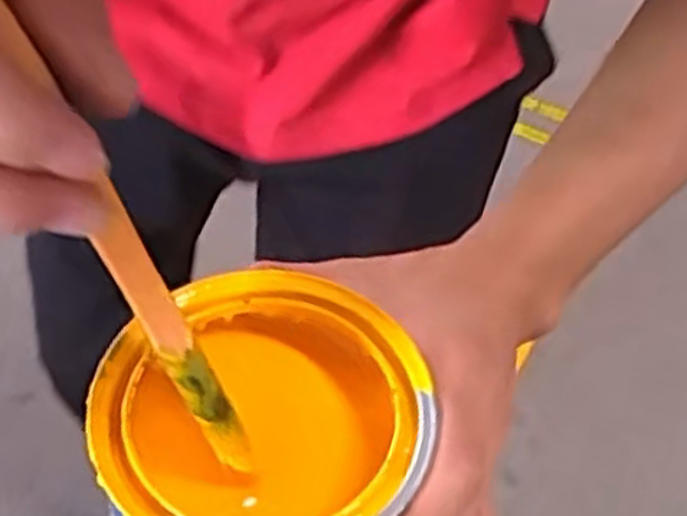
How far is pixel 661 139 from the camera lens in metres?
0.405

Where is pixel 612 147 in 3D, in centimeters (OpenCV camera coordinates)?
(10.9, -4.5, 40.3)

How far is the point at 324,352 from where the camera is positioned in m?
0.335

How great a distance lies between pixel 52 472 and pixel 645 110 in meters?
1.027

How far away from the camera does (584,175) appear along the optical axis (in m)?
0.390

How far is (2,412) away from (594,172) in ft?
3.591

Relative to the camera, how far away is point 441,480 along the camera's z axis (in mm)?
283

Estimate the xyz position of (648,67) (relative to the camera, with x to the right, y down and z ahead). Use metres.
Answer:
(0.128, -0.080, 0.421)

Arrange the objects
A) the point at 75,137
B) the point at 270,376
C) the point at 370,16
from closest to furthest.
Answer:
the point at 75,137 < the point at 270,376 < the point at 370,16

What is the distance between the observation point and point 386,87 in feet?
1.862

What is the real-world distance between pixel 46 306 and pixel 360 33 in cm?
33.9

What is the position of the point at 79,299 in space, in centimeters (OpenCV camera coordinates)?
(-20.1, 3.1, 70.5)

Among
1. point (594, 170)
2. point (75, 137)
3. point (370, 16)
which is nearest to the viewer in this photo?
point (75, 137)

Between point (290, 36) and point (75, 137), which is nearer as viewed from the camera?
point (75, 137)

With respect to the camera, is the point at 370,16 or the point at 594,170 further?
the point at 370,16

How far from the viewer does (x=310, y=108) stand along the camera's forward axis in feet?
1.900

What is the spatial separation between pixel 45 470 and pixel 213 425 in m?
1.052

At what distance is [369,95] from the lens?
1.873 ft

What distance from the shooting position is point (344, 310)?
32.4 centimetres

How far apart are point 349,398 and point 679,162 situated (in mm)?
179

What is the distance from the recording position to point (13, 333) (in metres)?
1.365

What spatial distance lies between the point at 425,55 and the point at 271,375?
280mm
